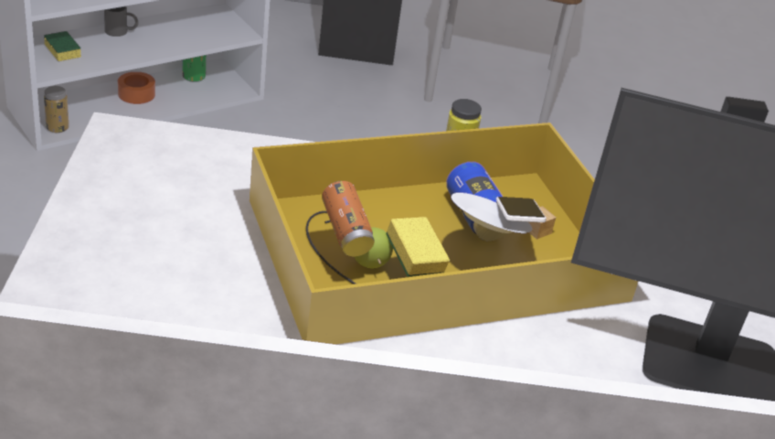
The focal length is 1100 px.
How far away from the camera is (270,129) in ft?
11.017

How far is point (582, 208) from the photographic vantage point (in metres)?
2.077

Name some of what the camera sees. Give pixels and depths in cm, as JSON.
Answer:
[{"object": "sponge", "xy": [417, 246], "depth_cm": 185.7}, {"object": "phone", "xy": [521, 209], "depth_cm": 192.0}]

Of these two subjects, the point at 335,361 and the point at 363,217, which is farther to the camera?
the point at 363,217

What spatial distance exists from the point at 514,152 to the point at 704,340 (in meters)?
0.557

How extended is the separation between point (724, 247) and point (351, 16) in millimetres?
2165

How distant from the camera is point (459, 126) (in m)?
2.127

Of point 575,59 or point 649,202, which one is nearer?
point 649,202

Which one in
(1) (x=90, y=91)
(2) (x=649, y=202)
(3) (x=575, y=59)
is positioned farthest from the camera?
(3) (x=575, y=59)

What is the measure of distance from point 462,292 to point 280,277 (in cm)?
31.7

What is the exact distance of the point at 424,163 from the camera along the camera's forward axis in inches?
83.81

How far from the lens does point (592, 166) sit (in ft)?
11.194

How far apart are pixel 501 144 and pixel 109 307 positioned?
82.5 cm

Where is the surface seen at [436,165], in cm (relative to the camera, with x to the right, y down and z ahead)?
(9.5, -10.4, 214.3)

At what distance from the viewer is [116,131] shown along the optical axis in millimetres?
2182

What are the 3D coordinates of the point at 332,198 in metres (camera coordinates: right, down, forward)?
(-0.095, -0.035, 1.891)

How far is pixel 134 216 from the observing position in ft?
6.489

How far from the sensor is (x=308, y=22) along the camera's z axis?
3935mm
